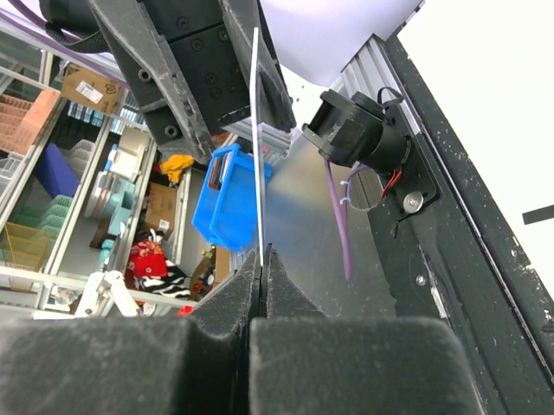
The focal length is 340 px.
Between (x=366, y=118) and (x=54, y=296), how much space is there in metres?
2.138

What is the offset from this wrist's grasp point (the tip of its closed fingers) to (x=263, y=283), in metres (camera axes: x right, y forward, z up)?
(0.001, -0.047, -0.002)

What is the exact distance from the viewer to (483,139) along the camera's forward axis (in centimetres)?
38.5

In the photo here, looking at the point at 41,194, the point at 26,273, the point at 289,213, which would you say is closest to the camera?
the point at 289,213

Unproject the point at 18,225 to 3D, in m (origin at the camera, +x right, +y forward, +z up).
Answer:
(-1.454, 1.872, -0.088)

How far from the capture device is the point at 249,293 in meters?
0.093

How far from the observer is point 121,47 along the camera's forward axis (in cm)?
16.5

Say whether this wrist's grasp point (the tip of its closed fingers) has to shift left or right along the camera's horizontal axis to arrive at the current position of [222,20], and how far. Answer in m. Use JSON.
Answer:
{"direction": "left", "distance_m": 0.024}

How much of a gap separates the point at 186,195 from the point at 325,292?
220.5cm

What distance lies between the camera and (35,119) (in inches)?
82.68

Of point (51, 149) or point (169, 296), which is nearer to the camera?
point (169, 296)

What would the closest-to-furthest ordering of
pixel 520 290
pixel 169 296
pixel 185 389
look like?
1. pixel 185 389
2. pixel 520 290
3. pixel 169 296

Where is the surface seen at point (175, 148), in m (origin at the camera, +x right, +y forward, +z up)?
(-0.055, 0.181, 0.033)

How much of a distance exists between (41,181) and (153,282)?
3.369 feet

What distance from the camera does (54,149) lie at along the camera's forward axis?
216.7cm

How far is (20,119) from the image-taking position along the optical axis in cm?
207.6

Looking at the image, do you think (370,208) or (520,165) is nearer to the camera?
(520,165)

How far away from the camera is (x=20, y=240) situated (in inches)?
70.80

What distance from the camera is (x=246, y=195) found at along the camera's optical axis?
0.808 m

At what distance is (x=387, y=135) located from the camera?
1.440 ft

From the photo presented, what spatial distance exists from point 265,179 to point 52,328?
814 millimetres

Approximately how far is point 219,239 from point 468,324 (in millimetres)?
562

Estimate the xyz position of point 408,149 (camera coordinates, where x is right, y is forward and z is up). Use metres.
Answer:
(0.177, 0.465, 0.083)

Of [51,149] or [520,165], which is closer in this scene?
[520,165]

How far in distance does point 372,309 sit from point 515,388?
0.179 m

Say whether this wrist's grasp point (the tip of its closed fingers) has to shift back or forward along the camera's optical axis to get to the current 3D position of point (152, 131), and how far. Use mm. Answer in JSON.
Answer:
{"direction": "forward", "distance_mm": 31}

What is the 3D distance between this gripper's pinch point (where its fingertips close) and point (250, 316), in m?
0.066
